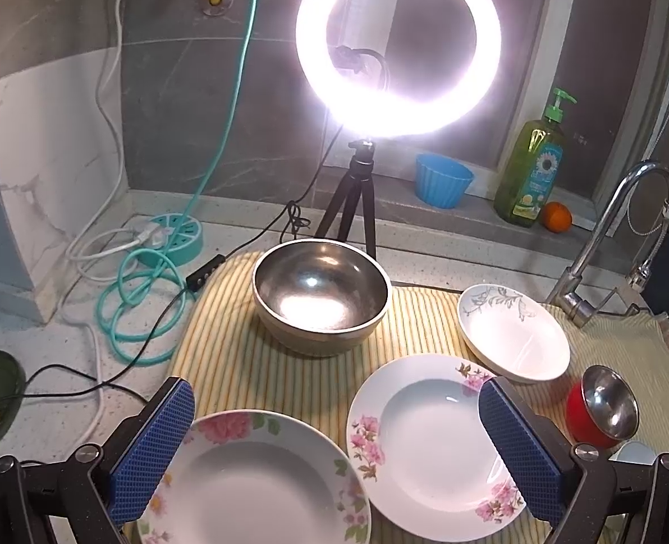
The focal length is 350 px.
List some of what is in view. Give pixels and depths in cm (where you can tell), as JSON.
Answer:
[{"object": "ring light", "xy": [398, 39]}, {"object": "rose-rimmed plate", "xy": [254, 516], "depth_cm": 22.2}, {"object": "white bowl", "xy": [636, 452]}]

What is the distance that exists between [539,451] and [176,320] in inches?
16.60

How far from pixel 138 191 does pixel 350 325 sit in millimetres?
478

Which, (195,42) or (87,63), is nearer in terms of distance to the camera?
(87,63)

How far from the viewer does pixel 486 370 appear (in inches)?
13.83

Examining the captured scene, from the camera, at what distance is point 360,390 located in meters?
0.311

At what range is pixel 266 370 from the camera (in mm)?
341

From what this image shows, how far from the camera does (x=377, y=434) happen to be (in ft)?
0.931

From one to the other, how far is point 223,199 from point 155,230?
0.153 m

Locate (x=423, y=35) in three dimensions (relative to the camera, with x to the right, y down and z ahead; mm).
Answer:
(158, -426, 500)

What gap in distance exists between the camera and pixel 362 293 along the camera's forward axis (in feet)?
1.288

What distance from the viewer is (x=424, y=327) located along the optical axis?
1.406 ft

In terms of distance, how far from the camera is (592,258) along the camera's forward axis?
63.2cm

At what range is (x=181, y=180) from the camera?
1.844ft

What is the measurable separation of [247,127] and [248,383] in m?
0.392

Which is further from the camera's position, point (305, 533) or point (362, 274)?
point (362, 274)

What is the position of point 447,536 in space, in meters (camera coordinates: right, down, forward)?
(0.091, 0.213, 0.206)

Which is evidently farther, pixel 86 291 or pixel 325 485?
pixel 86 291
